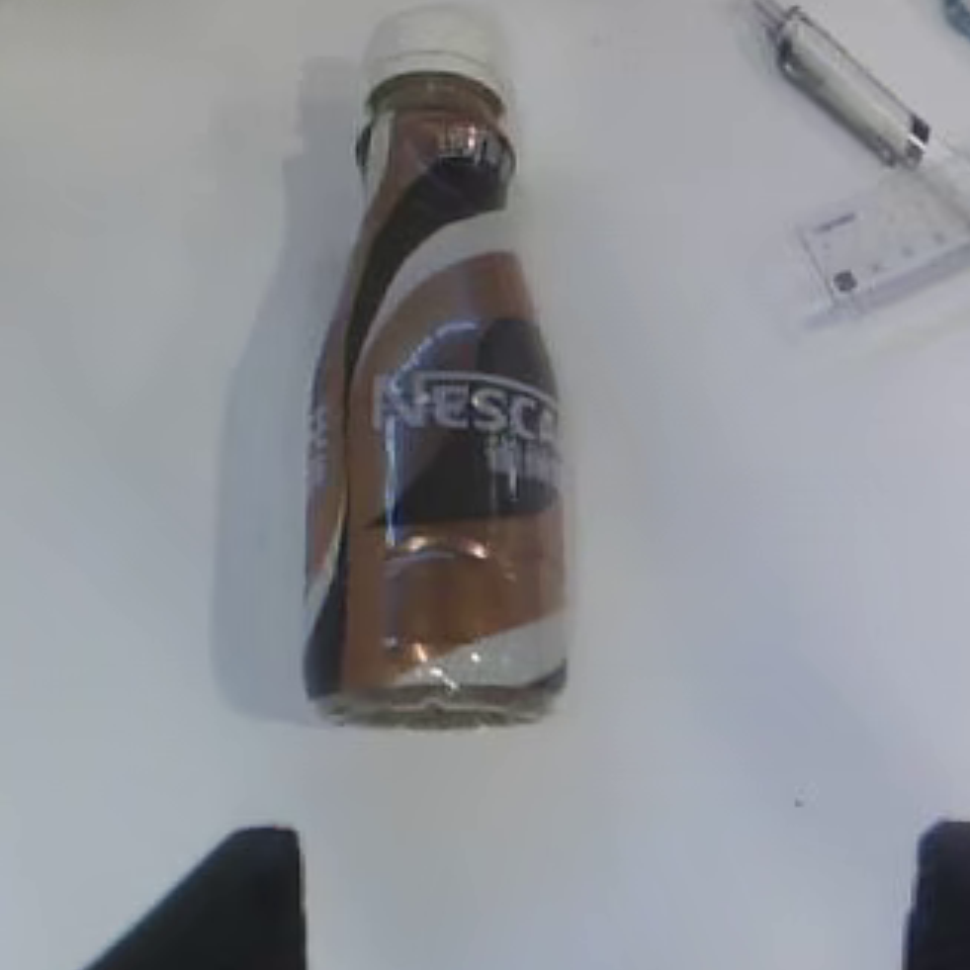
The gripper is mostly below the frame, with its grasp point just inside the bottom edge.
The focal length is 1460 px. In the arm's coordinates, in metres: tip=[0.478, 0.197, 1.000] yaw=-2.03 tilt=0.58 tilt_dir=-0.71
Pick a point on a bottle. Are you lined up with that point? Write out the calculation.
Bottle: at (440, 556)
Spot straight below the gripper: (436, 865)
Gap right in the picture: about -0.005 m
Gap up in the picture: about 0.064 m
Picture right, in the arm's axes = (cos(yaw), sin(yaw)) = (cos(-2.03), sin(-2.03)) = (-0.443, -0.896)
Picture up, in the arm's axes = (-sin(yaw), cos(yaw)) = (0.896, -0.443)
Move = gap right * picture right + gap up * picture up = -0.005 * (-0.443, -0.896) + 0.064 * (0.896, -0.443) = (0.060, -0.024) m
Goal = tip + move = (0.478, 0.197) + (0.060, -0.024) = (0.538, 0.173) m
Length of the move = sqrt(0.060^2 + (-0.024)^2) = 0.065 m
Lined up (within 0.02 m)? 0.065 >= 0.02, so no
